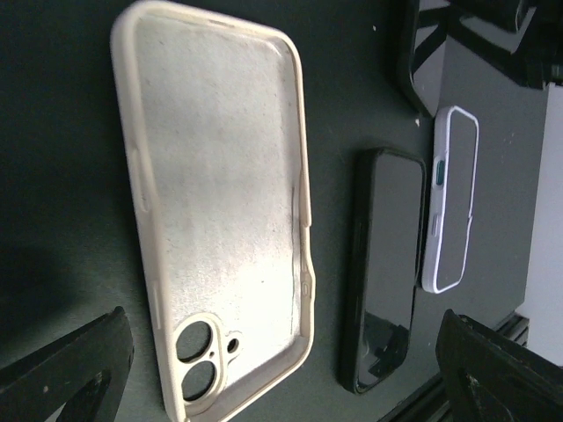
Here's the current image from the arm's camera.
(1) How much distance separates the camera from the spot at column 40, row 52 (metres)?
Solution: Approx. 0.091 metres
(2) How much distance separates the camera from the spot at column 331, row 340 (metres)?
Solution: Approx. 0.200 metres
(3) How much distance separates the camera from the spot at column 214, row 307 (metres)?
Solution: Approx. 0.137 metres
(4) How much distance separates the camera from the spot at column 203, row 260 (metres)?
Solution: Approx. 0.132 metres
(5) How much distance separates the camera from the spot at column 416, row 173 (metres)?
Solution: Approx. 0.235 metres
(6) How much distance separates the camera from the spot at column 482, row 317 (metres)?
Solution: Approx. 0.427 metres
